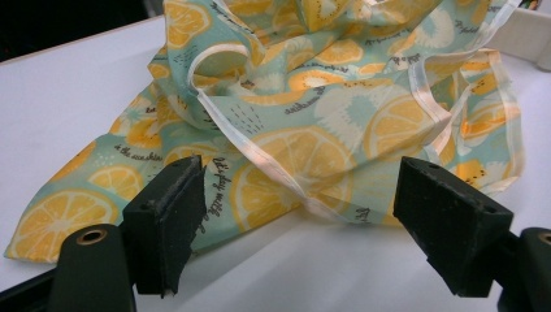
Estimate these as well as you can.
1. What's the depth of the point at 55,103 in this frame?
248 mm
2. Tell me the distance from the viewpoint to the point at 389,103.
130 mm
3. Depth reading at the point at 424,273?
128 mm
